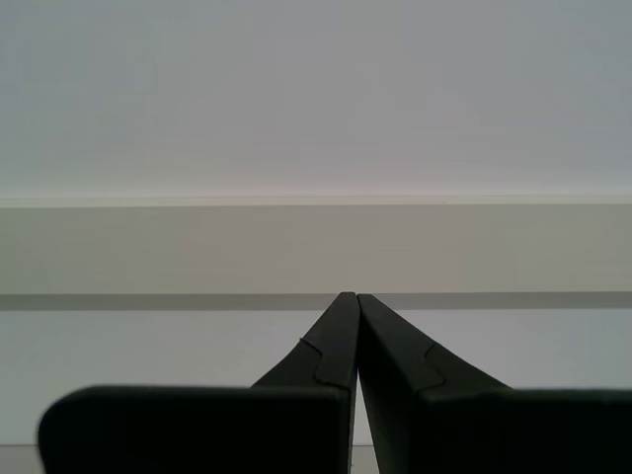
If I'm looking through this camera, how far away is point column 219, row 247?
Answer:
0.447 m.
camera to point column 480, row 170 distance pls
Answer:
0.426 m.
What distance separates point column 502, row 118 from the camera?
Answer:
0.410 m.
